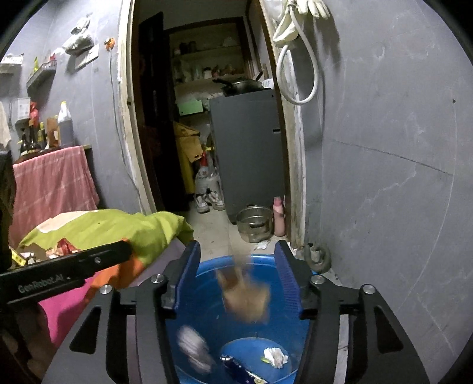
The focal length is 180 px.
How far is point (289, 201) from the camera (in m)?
0.885
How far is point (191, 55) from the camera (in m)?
1.537
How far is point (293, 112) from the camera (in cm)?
66.7
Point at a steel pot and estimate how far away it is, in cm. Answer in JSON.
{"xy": [254, 223], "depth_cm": 98.4}
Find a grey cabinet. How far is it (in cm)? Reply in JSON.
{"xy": [248, 148], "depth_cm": 107.0}
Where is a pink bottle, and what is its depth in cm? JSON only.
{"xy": [278, 217], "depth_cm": 100.6}
